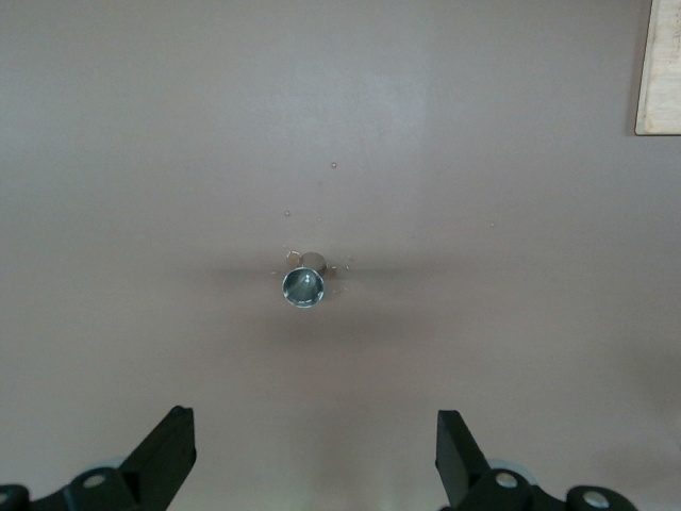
Question: How much approach distance remains between the fingertips and the small metal cup located at (305, 285) in cm?
Answer: 34.4 cm.

Question: Gripper aimed at the small metal cup located at (305, 285), within 5 cm? Yes or no?
Answer: Yes.

